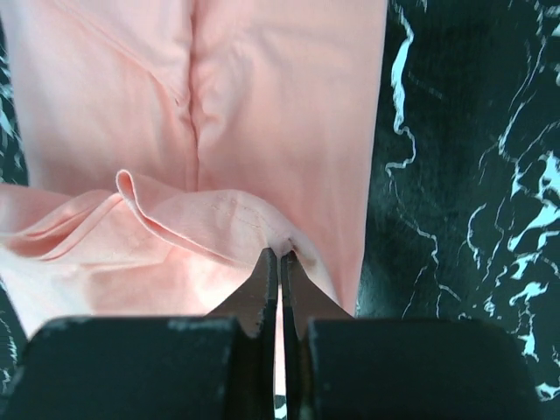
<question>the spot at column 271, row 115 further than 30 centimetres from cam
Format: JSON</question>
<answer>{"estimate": false}</answer>
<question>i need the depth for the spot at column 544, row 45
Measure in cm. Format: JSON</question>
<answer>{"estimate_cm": 17.5}</answer>
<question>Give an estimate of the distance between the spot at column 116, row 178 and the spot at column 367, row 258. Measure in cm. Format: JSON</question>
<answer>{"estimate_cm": 15.2}</answer>
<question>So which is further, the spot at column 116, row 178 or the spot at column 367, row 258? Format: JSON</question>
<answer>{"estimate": "spot at column 367, row 258"}</answer>
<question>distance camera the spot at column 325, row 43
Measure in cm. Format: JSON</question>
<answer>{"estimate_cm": 18.6}</answer>
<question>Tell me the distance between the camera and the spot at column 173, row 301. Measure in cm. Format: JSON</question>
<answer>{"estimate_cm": 19.1}</answer>
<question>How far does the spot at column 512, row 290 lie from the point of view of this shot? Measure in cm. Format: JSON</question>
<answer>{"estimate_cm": 21.2}</answer>
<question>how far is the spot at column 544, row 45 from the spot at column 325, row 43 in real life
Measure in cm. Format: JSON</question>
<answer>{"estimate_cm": 11.2}</answer>
